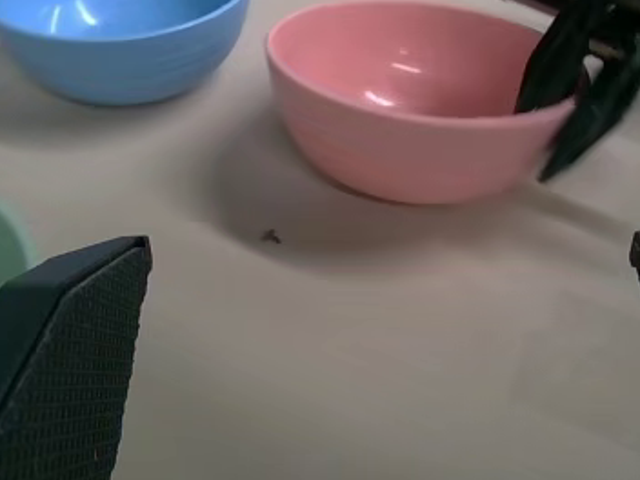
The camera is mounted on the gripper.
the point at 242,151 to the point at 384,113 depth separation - 7 centimeters
